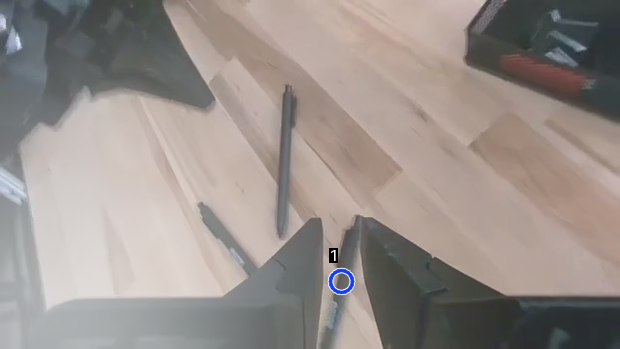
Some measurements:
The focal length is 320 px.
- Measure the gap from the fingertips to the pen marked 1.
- ~13.2 cm.
